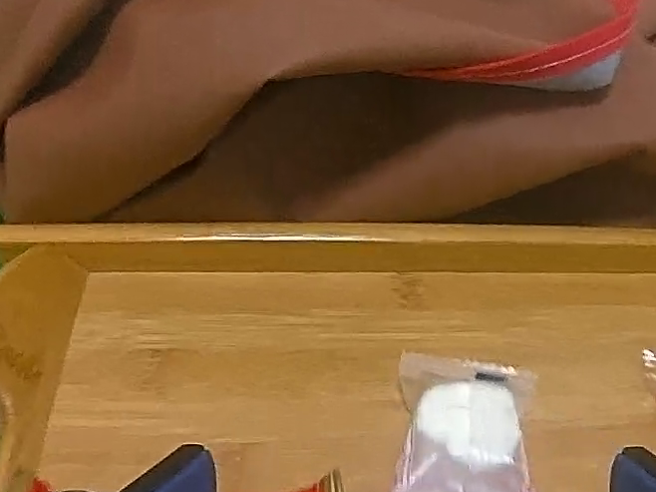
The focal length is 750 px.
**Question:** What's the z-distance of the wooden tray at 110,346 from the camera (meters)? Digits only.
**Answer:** 0.248

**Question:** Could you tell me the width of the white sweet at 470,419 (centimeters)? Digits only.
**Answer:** 3.1

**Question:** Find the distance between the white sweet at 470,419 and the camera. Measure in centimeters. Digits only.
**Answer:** 22.0

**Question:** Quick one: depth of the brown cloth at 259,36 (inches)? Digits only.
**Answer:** 9.6

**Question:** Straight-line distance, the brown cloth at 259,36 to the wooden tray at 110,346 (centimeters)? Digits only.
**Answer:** 12.1

